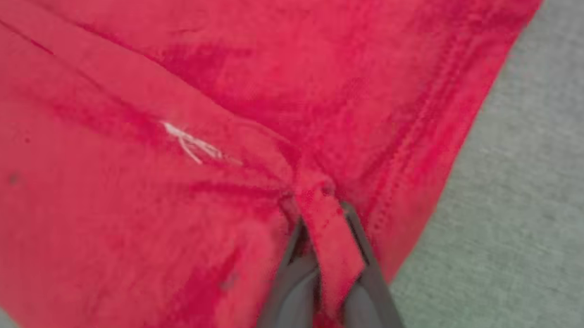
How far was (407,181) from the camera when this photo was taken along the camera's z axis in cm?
9.8

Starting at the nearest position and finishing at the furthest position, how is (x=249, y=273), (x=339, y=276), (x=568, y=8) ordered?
1. (x=339, y=276)
2. (x=249, y=273)
3. (x=568, y=8)

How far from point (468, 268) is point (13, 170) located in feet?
0.47

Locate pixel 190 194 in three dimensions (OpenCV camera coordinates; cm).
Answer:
(-3.0, 0.9, 10.5)

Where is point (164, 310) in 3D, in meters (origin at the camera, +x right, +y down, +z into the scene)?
(-0.036, 0.042, 0.098)

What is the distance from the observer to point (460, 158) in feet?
0.34

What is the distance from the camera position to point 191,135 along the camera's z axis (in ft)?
0.35

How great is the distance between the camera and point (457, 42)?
10.6 centimetres

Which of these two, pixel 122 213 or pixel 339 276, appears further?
pixel 122 213

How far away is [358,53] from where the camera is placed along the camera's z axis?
0.361 feet

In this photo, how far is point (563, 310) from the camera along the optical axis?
89mm

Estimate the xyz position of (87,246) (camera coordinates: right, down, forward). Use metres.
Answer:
(-0.061, 0.025, 0.105)

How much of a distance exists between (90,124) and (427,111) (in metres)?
0.10

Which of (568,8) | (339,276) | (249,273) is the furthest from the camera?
(568,8)

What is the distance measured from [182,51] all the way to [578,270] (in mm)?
140

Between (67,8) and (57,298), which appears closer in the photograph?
(57,298)

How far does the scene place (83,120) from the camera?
0.379ft

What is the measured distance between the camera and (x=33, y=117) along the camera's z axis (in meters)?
0.12

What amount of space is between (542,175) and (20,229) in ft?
0.53

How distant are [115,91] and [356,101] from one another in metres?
0.08

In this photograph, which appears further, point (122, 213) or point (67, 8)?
point (67, 8)

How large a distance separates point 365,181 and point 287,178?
0.076 ft

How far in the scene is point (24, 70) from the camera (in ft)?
0.40
